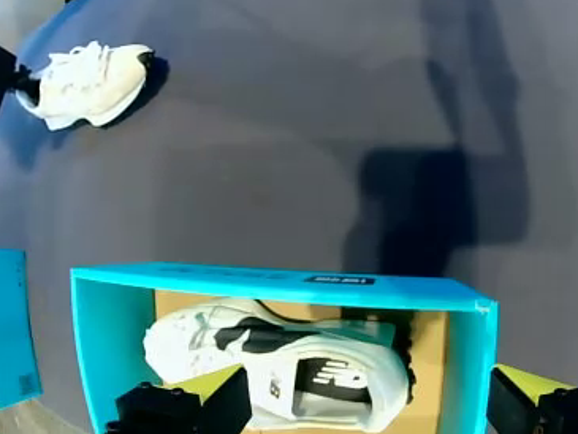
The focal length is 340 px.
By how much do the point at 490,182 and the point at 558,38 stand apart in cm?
24.6

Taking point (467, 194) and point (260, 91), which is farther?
point (260, 91)

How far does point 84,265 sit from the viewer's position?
46.7 cm

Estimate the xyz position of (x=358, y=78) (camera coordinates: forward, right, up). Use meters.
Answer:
(0.360, 0.073, 0.162)

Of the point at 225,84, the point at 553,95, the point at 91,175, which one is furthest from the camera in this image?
the point at 91,175

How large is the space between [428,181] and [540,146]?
0.14 metres

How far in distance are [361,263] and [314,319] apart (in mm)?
78

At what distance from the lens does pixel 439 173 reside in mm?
323

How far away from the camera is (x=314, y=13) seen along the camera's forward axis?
389mm

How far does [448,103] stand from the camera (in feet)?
1.07

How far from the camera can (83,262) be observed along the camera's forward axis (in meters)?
0.47

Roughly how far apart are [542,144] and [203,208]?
0.40m

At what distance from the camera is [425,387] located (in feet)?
0.99

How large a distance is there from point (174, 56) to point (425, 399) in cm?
56.6

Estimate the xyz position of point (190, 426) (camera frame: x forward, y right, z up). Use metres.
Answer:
(0.069, -0.027, -0.050)

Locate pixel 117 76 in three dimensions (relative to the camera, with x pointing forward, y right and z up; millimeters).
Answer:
(402, -253, 196)

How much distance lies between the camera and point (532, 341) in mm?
272

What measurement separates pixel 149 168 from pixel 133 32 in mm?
287

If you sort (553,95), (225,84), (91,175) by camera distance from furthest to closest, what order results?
(91,175), (225,84), (553,95)

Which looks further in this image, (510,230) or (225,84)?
(225,84)

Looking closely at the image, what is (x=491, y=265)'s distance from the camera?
29.6cm

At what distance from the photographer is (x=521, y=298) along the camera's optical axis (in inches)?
11.10

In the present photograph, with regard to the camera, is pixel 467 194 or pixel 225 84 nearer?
pixel 467 194
